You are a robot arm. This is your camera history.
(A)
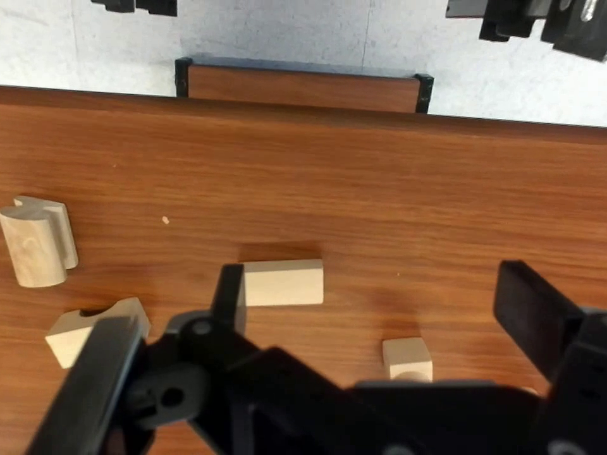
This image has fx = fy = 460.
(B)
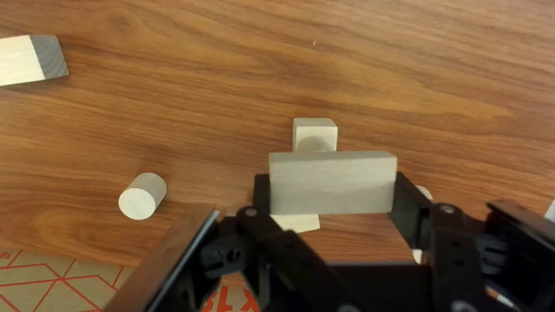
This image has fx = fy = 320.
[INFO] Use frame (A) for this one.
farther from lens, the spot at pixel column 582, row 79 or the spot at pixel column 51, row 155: The spot at pixel column 582, row 79
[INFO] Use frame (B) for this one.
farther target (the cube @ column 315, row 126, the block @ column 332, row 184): The cube
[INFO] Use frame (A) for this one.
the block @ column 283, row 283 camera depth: 33 cm
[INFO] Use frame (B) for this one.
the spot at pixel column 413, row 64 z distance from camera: 25 cm
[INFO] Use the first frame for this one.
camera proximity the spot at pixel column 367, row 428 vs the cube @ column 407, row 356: The spot at pixel column 367, row 428
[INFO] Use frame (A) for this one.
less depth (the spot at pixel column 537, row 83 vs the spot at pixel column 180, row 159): The spot at pixel column 180, row 159
